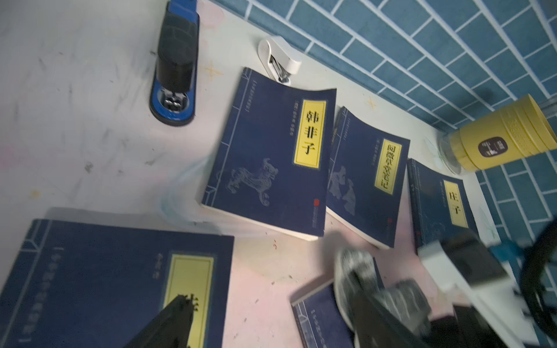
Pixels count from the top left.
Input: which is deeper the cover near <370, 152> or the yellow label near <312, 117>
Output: The cover.
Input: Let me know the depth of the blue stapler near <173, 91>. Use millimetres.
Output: 164 millimetres.
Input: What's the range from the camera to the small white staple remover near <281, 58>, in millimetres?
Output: 255 millimetres.
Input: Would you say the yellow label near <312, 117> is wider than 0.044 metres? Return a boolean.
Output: False
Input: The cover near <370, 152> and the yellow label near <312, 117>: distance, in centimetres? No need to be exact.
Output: 13 centimetres.
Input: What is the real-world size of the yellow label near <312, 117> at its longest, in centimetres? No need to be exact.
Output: 9 centimetres.
